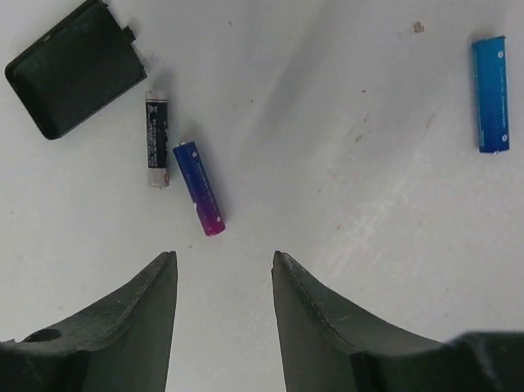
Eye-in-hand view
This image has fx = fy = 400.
### Let me know the length of the blue battery seen at (490, 93).
4.3 cm

### Quick one: is the black back panel under 2 cm wide? Return a boolean.
false

### How far from the blue battery seen at (490, 93) is the black back panel seen at (76, 66)?
16.9 cm

### Depth estimate for the blue battery seen at (490, 93), please.
15.1 cm

### Along the viewing direction, how far away is the bluish-purple battery seen at (199, 187)?
18.3 cm

